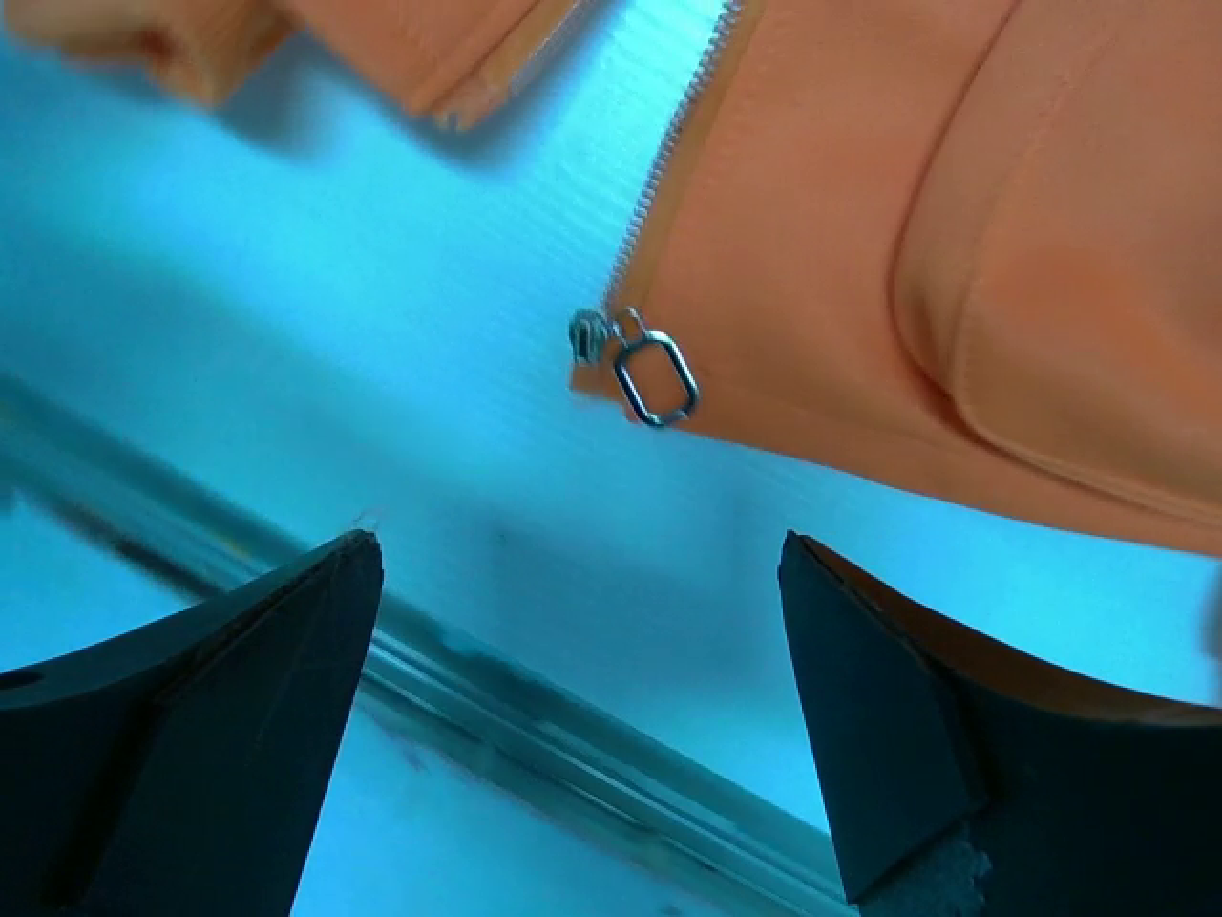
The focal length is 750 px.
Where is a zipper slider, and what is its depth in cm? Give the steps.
Pixel: (592, 333)
Opposite edges: (579, 312), (692, 411)
Size in pixels = √((692 − 579)² + (411 − 312)²) = 150 px
Real size ≈ 3.9 cm
Distance = focal length × real size / size in pixels = 750 × 3.9 / 150 = 19.5 cm
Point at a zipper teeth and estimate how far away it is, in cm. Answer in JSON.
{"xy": [701, 85], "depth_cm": 16.9}
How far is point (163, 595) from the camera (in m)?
0.243
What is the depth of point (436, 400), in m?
0.207
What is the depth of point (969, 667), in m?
0.082
